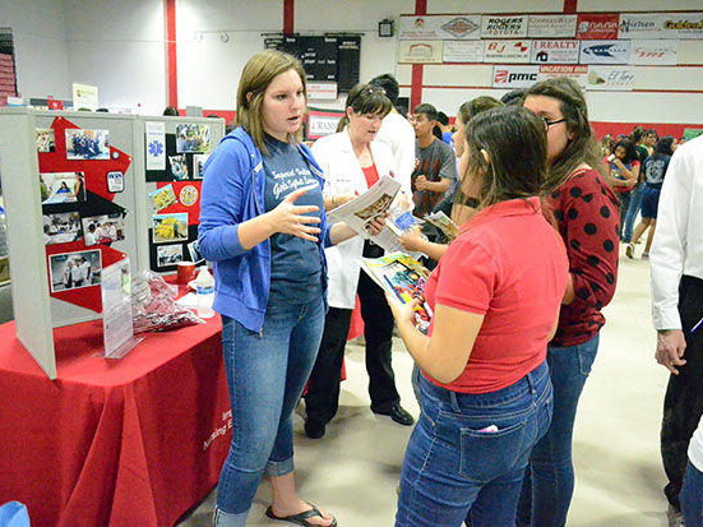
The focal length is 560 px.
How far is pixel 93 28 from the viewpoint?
13378 millimetres

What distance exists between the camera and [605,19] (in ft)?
32.7

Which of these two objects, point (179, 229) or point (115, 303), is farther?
point (179, 229)

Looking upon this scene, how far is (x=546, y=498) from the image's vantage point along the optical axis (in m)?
1.54

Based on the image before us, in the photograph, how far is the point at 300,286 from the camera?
159cm

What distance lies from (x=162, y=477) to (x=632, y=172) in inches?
270

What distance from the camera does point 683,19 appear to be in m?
9.60

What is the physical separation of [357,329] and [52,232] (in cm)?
240

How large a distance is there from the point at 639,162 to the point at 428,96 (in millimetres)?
5087

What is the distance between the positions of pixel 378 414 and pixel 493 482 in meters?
1.71

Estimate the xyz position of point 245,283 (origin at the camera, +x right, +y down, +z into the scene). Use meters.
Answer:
(-0.28, 0.05, 1.48)

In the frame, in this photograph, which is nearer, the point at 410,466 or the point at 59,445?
the point at 410,466

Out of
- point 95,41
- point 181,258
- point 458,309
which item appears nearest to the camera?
point 458,309

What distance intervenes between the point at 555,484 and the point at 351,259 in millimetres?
1285

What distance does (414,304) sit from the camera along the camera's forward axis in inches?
47.9

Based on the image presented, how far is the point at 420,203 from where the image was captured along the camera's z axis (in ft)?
13.4

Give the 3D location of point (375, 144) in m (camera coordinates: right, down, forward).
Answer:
(0.12, -0.57, 2.66)

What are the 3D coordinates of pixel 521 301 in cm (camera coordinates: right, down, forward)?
(32, 7, 103)

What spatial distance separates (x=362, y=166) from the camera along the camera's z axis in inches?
101

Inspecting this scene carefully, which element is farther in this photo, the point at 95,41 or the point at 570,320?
the point at 95,41

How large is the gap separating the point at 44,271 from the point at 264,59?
811 millimetres

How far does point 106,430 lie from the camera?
4.88 feet

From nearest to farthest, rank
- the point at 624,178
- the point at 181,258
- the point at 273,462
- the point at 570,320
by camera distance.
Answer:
1. the point at 570,320
2. the point at 273,462
3. the point at 181,258
4. the point at 624,178
